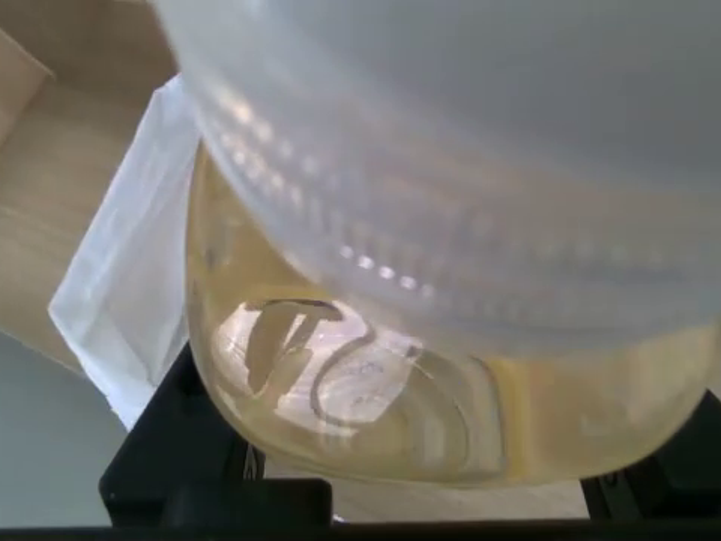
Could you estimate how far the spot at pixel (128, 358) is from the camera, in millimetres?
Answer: 467
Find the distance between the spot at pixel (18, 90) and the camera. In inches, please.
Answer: 25.9
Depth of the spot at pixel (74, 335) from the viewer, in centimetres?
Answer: 43.0
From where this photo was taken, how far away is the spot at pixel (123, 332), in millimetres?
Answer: 467
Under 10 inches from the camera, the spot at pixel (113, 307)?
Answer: Nope.
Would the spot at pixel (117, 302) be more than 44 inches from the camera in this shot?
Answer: Nope.
